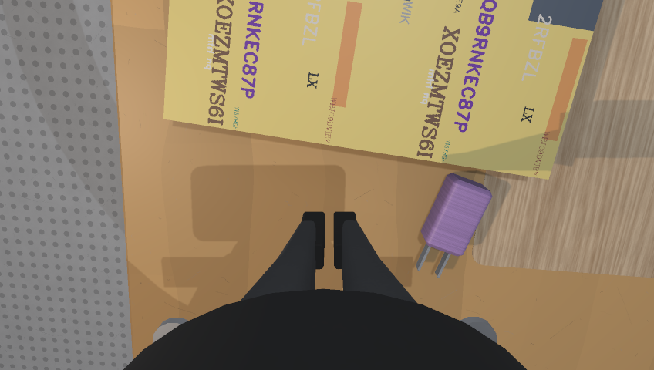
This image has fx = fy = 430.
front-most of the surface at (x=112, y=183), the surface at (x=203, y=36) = surface at (x=203, y=36)
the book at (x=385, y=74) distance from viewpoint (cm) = 21.5
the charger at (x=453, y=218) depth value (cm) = 24.0
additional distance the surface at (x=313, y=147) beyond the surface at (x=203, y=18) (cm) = 4.2
